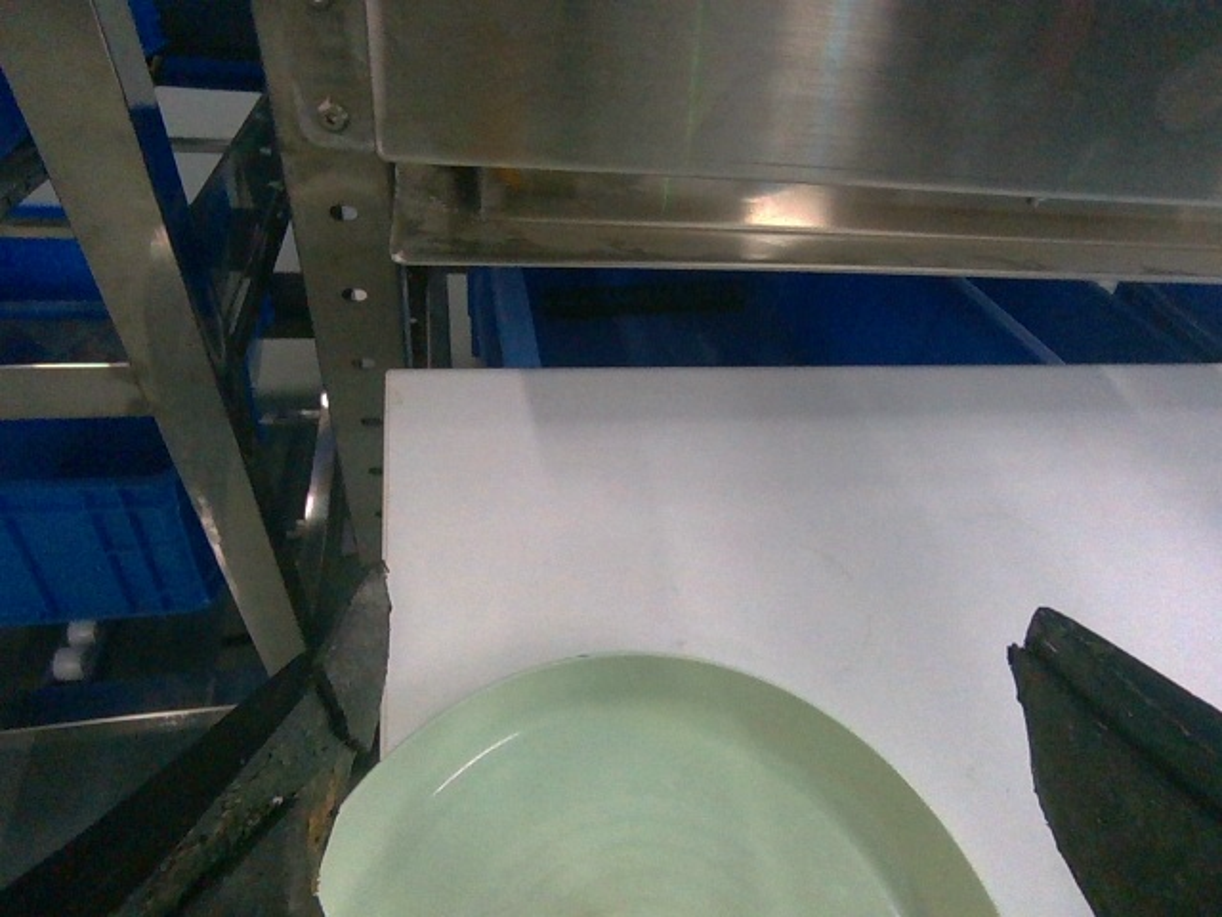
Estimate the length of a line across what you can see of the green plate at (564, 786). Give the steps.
Actual size ≈ 15.4 cm
Opposite edges: (361, 786), (907, 786)
Size in pixels = 907 - 361 = 546 px
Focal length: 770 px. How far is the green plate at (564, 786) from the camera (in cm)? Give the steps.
Depth = focal length · actual size / size in pixels = 770 · 15.4 / 546 = 21.7 cm
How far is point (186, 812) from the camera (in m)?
0.066
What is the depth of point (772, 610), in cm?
28.2
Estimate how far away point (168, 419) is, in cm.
41.3
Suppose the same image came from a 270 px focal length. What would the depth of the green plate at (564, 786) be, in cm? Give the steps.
Depth = focal length · actual size / size in pixels = 270 · 15.4 / 546 = 7.6 cm
